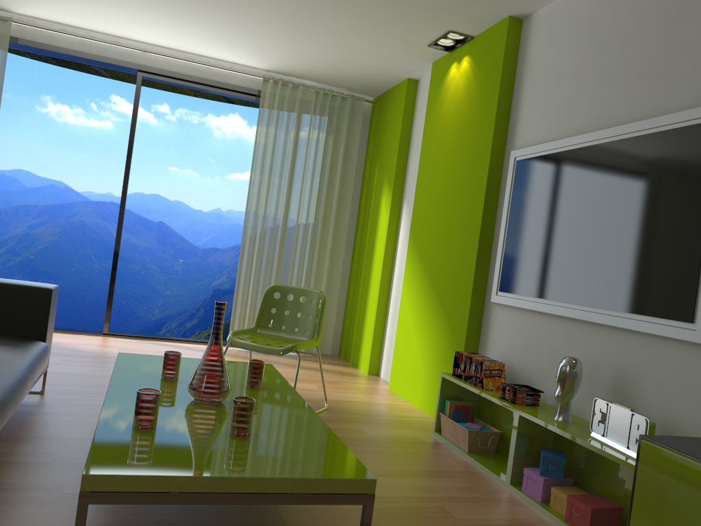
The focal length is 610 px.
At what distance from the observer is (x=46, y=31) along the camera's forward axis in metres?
5.24

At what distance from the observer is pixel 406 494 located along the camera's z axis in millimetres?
2648

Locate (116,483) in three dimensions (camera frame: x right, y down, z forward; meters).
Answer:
(-0.61, 0.57, 1.57)

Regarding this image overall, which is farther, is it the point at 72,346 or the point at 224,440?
the point at 72,346

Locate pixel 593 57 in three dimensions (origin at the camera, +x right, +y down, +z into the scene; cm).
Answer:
(126, -106, 315)

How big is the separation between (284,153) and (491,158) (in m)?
2.53

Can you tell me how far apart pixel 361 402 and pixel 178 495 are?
8.94ft

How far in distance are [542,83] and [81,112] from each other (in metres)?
9.60

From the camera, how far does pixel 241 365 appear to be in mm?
3234

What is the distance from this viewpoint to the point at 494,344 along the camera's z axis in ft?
12.1

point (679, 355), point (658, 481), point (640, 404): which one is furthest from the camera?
point (640, 404)

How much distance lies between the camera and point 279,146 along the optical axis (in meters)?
5.78

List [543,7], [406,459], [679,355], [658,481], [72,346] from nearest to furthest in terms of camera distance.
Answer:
[658,481] < [679,355] < [406,459] < [543,7] < [72,346]

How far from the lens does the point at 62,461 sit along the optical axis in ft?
8.17

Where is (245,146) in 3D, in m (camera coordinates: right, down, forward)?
(-2.04, -2.27, 11.81)

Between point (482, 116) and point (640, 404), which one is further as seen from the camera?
point (482, 116)

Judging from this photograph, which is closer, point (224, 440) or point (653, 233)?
point (224, 440)

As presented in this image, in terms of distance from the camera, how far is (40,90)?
34.6 ft

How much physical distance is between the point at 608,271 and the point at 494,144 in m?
1.32

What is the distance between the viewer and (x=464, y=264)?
395 cm

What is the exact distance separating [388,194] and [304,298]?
4.37 ft

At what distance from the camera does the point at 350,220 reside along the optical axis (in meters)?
6.17

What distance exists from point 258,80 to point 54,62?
6688 millimetres
